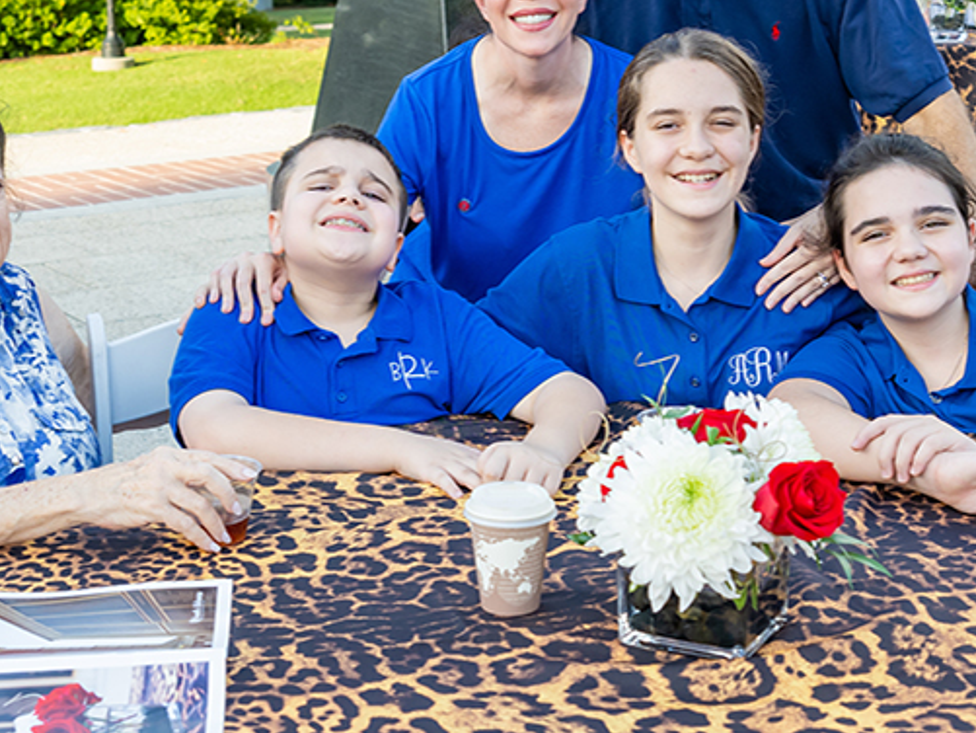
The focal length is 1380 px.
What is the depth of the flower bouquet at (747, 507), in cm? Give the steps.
Edge pixels: (574, 540), (803, 426)
Physical size ≈ 27.5 cm
Size in pixels = √((803 − 574)² + (540 − 426)²) = 256 px
Depth = focal length × physical size / size in pixels = 1380 × 27.5 / 256 = 148.2 cm
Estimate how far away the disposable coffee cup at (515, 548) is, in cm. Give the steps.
Edge pixels: (509, 481), (509, 616)
Physical size ≈ 16.1 cm
Size in pixels = 616 − 481 = 135 px
Depth = focal length × physical size / size in pixels = 1380 × 16.1 / 135 = 164.6 cm
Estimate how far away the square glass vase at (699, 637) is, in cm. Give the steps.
Edge pixels: (617, 617), (786, 605)
Physical size ≈ 19.2 cm
Size in pixels = √((786 − 617)² + (617 − 605)²) = 169 px
Depth = focal length × physical size / size in pixels = 1380 × 19.2 / 169 = 156.8 cm
